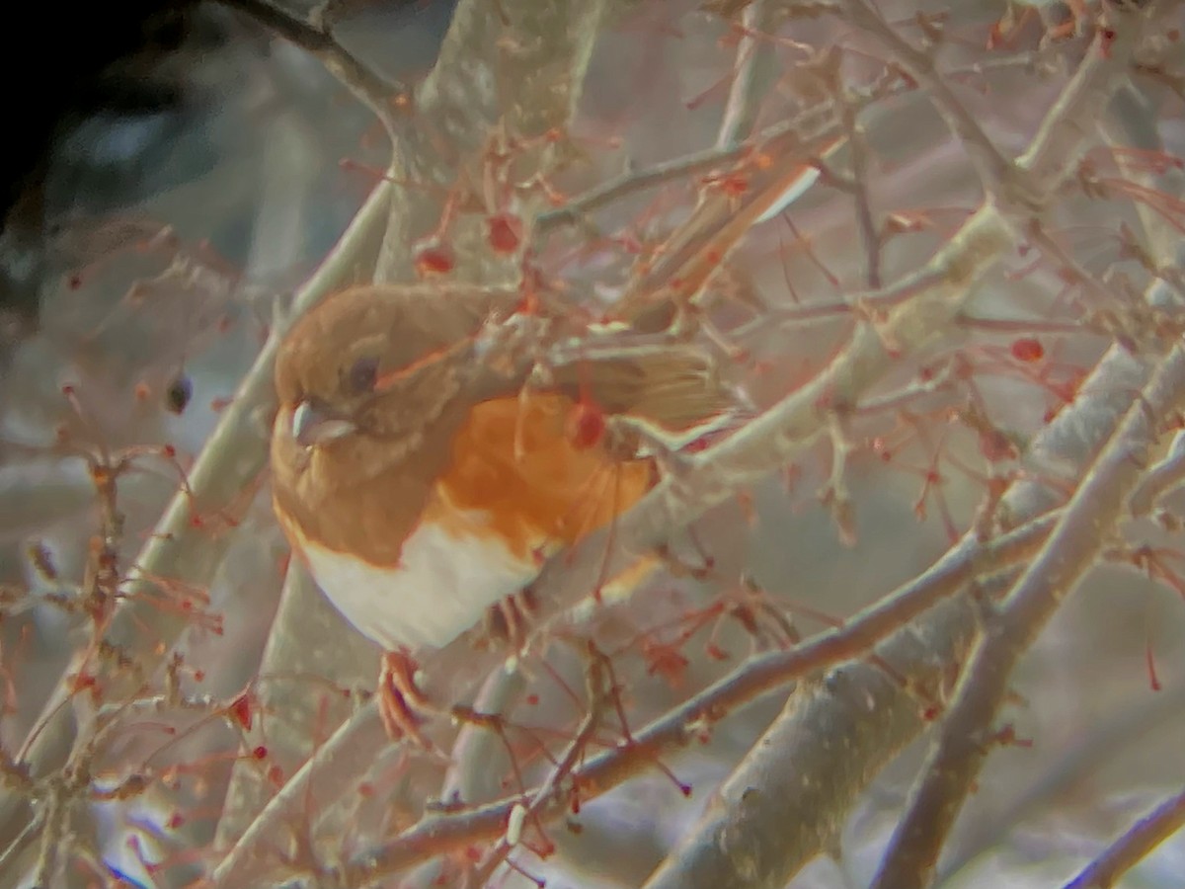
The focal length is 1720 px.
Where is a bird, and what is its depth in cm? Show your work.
Pixel: (458, 456)
Edge pixels: (284, 531), (704, 350)
Size in pixels = sqrt((704 - 284)^2 + (531 - 350)^2) = 457 px
Actual size ≈ 9.3 cm
Depth = focal length * actual size / size in pixels = 1720 * 9.3 / 457 = 35.0 cm
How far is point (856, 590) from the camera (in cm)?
38.0
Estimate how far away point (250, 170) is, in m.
0.40
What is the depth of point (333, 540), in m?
0.36
